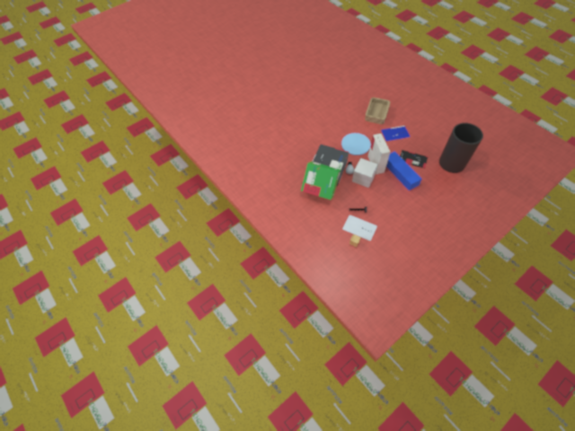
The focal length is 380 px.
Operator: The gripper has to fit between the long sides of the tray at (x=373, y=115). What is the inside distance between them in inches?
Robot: Around 2.2 inches.
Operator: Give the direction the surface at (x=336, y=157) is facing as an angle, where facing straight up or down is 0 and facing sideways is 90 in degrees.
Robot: Around 0°.
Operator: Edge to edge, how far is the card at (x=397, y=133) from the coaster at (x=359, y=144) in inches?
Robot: Around 2.1 inches.
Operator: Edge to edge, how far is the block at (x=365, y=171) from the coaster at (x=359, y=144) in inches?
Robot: Around 2.3 inches.
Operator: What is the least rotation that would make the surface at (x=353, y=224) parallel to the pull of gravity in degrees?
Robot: Around 90°.
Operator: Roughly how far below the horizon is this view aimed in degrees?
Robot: Around 58°.
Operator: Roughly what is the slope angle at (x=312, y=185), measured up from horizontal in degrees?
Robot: Around 49°.
